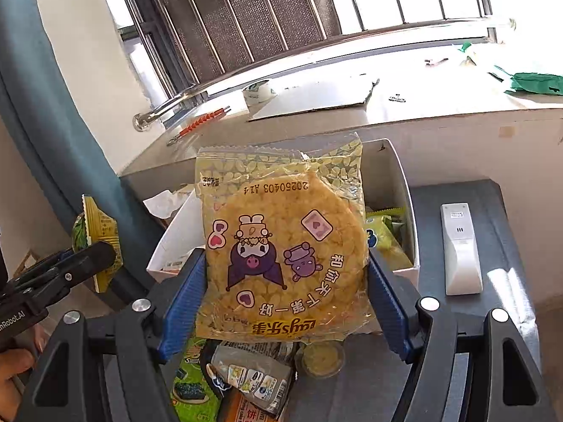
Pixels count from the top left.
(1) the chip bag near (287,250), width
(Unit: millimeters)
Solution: 69 mm
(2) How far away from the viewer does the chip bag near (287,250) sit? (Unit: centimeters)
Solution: 10.5 cm
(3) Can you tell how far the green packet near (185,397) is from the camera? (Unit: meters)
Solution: 0.214 m
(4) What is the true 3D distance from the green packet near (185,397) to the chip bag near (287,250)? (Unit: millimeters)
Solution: 275 mm
